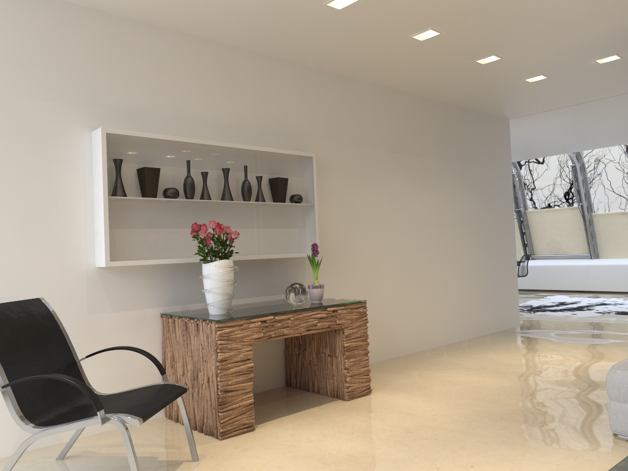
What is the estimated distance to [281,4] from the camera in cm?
382

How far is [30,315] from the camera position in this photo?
300cm

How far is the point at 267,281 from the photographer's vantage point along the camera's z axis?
4661 millimetres

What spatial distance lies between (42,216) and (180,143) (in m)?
1.07

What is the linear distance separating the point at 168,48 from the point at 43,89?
1015 mm

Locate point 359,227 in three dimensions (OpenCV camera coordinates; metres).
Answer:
(0.46, -0.08, 5.48)

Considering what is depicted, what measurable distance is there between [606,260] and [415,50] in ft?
29.6

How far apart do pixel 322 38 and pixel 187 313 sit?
2.45 metres

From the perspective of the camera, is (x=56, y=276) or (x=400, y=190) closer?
(x=56, y=276)

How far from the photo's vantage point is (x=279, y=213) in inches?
180

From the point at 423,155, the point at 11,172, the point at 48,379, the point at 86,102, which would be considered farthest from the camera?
the point at 423,155

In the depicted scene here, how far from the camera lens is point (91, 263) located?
12.0 feet

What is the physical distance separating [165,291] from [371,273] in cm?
228

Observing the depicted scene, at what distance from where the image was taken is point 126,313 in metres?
3.82

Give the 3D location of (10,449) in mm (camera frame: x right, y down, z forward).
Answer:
(-1839, 1293, 3291)

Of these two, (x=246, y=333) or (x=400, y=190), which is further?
(x=400, y=190)

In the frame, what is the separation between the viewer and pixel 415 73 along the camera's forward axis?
5453mm

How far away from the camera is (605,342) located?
6.12 meters

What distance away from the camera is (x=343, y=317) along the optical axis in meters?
4.16

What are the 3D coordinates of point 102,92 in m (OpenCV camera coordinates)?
(-1.47, -0.99, 3.78)

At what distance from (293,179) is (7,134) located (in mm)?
2180

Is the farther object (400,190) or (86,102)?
(400,190)

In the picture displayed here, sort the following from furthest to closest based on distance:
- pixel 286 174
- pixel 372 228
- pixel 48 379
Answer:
pixel 372 228 → pixel 286 174 → pixel 48 379
